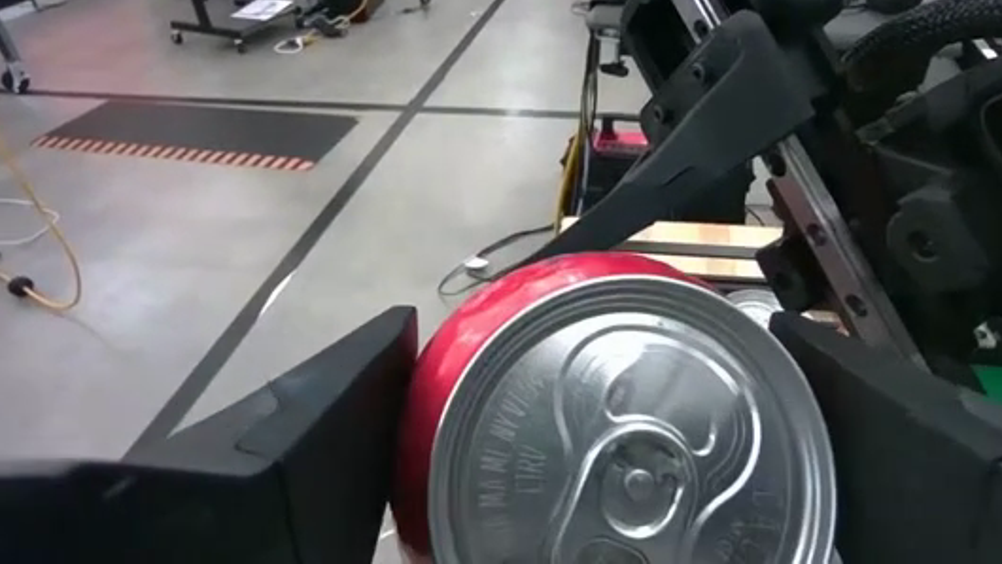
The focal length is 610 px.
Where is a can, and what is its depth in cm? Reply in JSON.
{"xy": [615, 434], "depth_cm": 7.7}
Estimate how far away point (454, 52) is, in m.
3.405
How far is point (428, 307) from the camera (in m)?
1.783
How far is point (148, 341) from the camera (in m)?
1.729
